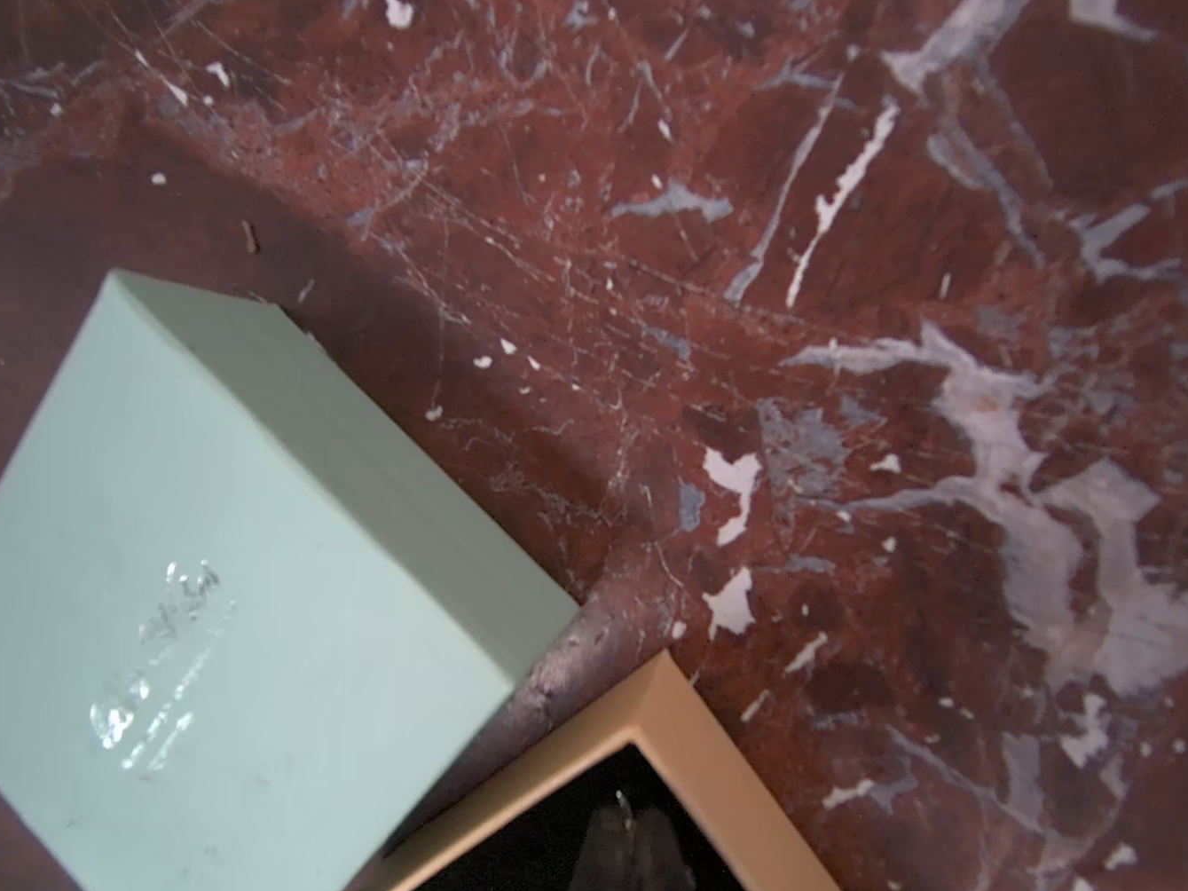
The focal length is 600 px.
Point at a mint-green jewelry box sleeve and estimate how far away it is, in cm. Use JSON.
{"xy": [238, 619], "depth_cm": 9.8}
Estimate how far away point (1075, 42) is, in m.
0.097
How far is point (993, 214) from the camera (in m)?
0.102
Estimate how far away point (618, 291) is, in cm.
11.6
